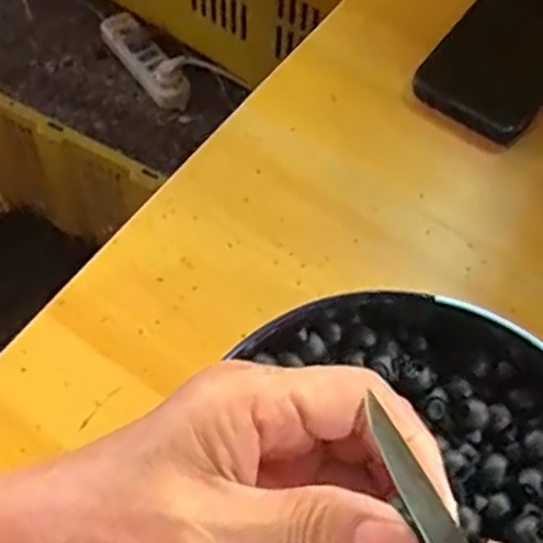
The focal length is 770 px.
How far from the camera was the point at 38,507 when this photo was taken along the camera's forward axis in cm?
23.7

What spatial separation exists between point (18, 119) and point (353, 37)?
462mm

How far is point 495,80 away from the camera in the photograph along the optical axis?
0.506m

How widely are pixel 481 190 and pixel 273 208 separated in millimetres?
131

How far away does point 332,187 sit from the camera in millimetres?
473

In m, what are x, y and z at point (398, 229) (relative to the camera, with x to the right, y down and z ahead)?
(0.077, -0.025, 0.462)

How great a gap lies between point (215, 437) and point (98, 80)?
1.017 m

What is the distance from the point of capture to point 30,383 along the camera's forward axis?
0.414 metres

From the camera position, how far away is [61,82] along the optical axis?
121.7 cm

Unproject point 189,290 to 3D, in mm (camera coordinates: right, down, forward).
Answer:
(-46, 10, 437)

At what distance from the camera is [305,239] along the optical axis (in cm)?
45.5

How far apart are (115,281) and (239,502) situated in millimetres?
233

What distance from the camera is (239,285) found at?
1.442ft

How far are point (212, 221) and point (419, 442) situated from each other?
254mm

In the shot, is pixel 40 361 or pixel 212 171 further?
pixel 212 171

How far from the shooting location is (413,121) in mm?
499

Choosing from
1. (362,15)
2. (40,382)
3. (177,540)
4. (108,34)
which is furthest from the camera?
(108,34)

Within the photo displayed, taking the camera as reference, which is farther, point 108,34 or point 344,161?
point 108,34

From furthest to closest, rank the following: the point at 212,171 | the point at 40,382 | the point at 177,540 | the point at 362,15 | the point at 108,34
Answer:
the point at 108,34 > the point at 362,15 > the point at 212,171 > the point at 40,382 > the point at 177,540

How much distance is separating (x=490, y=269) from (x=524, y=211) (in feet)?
0.158

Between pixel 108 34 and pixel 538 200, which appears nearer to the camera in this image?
pixel 538 200

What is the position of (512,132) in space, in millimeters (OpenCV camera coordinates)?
(158, -91, 498)

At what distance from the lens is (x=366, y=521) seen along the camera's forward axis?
0.218 m
